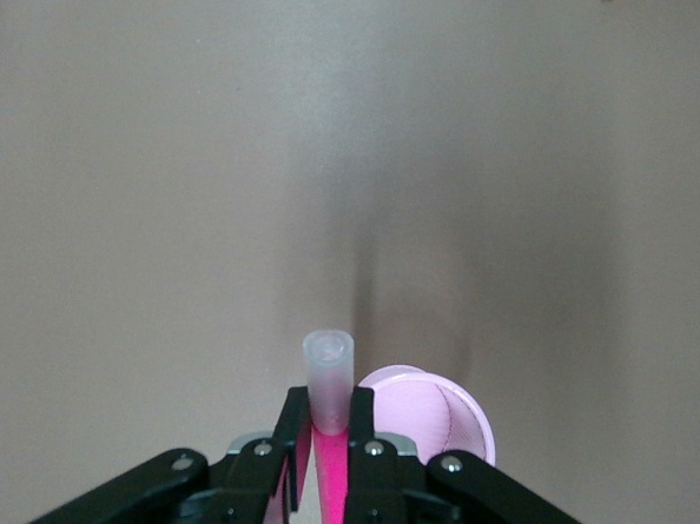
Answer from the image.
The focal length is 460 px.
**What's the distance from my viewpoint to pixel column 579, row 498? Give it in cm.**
34.1

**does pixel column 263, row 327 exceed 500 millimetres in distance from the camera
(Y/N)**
N

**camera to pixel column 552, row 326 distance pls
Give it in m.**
0.359

